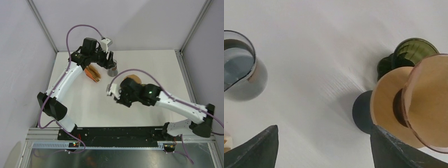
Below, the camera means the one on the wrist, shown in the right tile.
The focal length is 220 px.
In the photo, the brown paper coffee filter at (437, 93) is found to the right of the gripper.
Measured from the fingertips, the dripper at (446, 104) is 20.2cm away.
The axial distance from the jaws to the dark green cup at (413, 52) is 26.9cm.
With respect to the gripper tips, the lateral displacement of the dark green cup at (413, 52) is 17.4cm to the right.
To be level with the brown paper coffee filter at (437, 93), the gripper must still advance 11.1cm.
